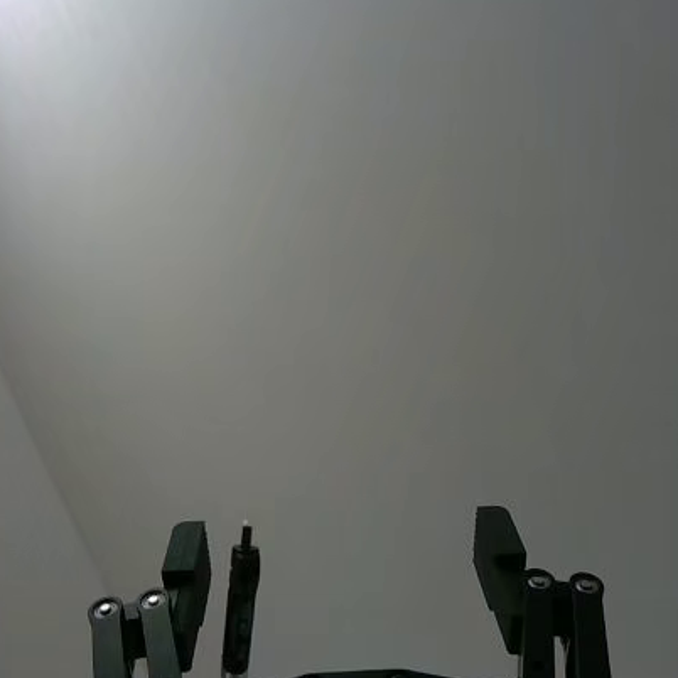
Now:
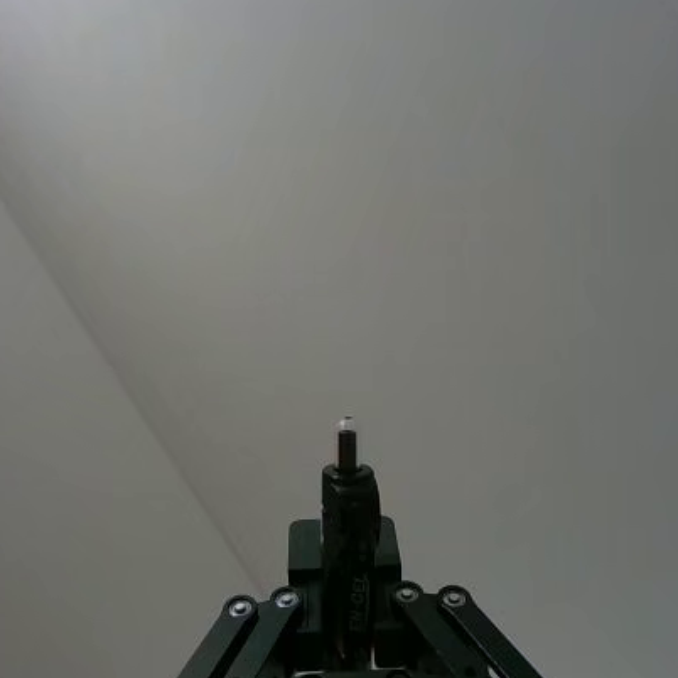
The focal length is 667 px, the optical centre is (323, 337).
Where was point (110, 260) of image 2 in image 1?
[76, 396]
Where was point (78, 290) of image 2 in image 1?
[40, 418]
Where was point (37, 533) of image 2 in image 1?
out of view
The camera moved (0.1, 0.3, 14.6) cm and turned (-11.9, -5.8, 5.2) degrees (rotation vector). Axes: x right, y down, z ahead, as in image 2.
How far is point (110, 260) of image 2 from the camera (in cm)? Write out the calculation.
Same point in image 1: (76, 396)
Lens distortion: small
With the camera's turn undone = (76, 396) rotated by (11.9, 5.8, -5.2) degrees = (150, 276)
Parallax in x = 150 - 110 = 40 px
Pixels from centre = 150 - 323 = -173 px
Depth = (focal length * move right - pixels from centre * move ahead) / parallax = (667 * 0.1 - (-173) * 14.6) / 40 = (66.7 - (-2525.8)) / 40 = 2592.5 / 40 = 64.8 cm
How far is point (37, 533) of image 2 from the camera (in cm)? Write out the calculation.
Same point in image 1: out of view, so can't triangulate
Depth ~ 69.7 cm
